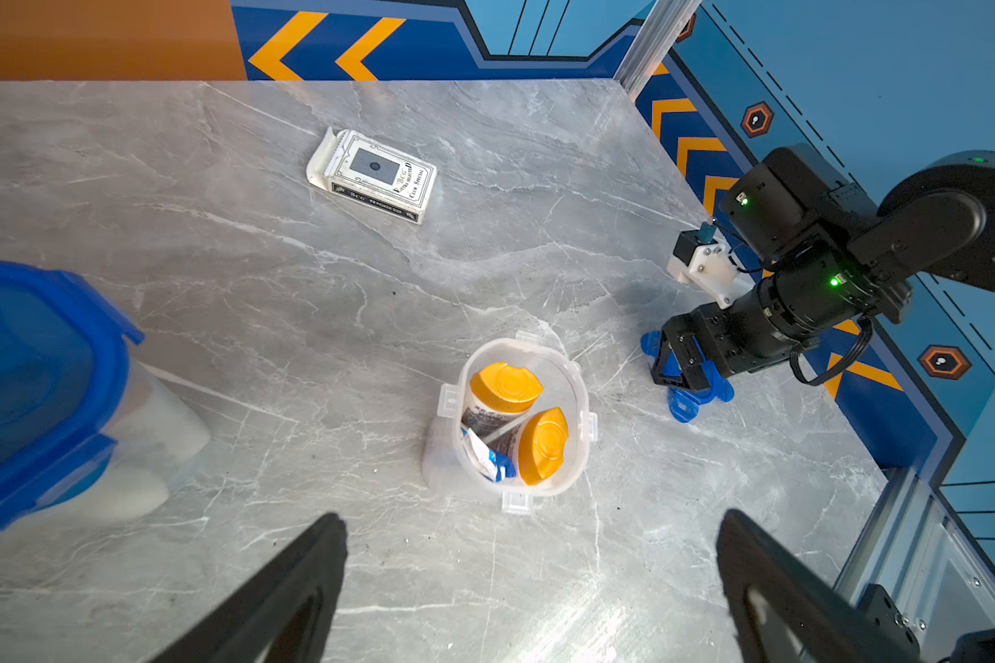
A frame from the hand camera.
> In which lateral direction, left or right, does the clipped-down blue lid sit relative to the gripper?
left
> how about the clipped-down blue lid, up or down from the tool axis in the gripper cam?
up
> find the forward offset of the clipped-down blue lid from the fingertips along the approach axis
6.0 centimeters
